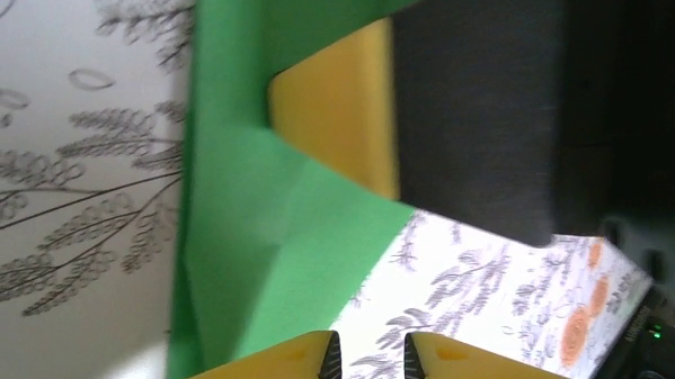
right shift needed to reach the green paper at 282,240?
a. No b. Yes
a. No
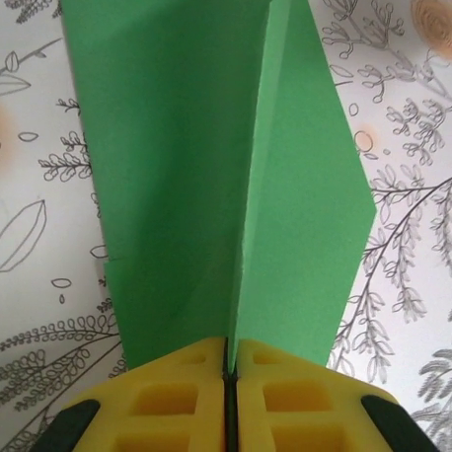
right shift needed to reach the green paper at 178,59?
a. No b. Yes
a. No
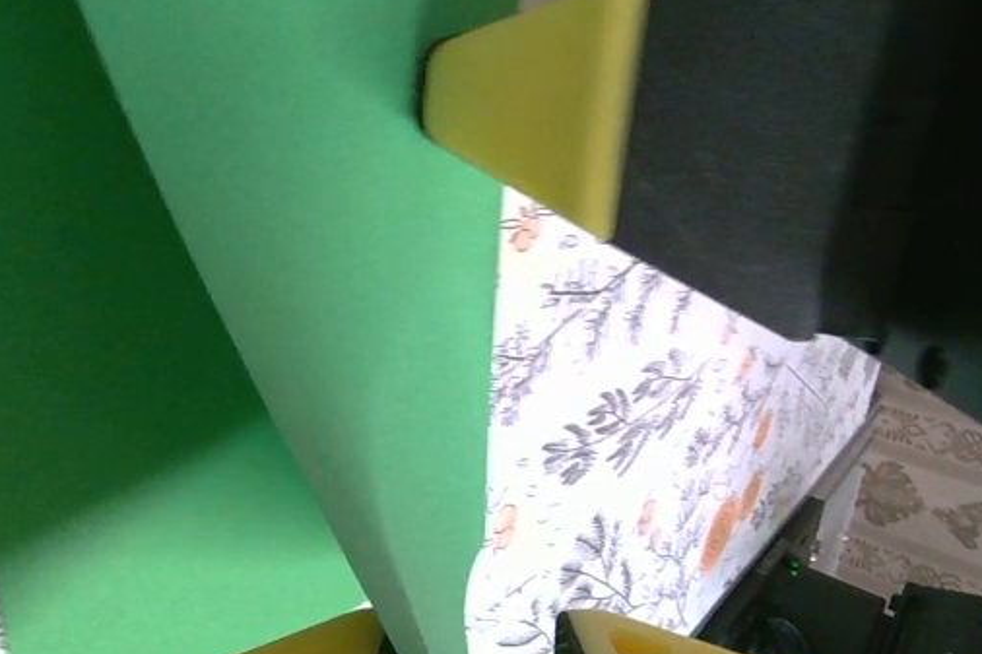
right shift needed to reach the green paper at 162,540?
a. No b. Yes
a. No
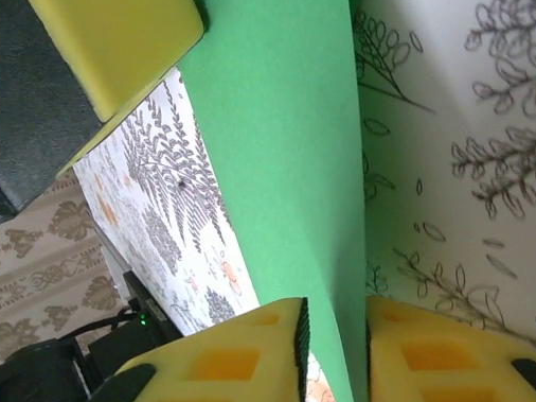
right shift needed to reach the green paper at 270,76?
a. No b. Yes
a. No
